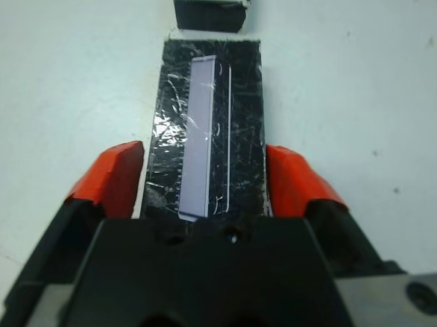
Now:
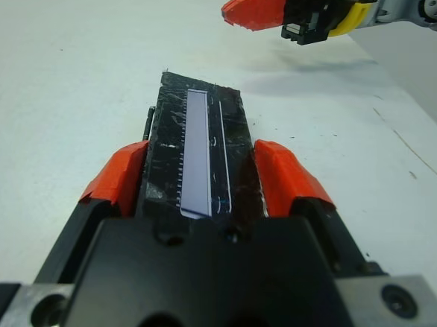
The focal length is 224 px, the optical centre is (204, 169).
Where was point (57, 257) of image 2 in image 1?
on the gripper
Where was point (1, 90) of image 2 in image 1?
out of view
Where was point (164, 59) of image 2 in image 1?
out of view
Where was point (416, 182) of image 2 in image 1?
[414, 13]
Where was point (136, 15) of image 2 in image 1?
out of view
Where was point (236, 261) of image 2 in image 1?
on the gripper
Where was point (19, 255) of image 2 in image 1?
[112, 22]
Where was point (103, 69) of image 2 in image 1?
out of view
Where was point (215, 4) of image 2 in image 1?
out of view
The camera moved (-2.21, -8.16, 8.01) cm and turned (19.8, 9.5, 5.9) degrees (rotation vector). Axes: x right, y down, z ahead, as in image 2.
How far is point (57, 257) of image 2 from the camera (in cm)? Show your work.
In image 1: it moves with the camera, so can't triangulate
Depth by eye ≈ 6.1 cm
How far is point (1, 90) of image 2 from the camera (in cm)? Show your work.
In image 1: out of view, so can't triangulate
Depth by eye ≈ 17.7 cm
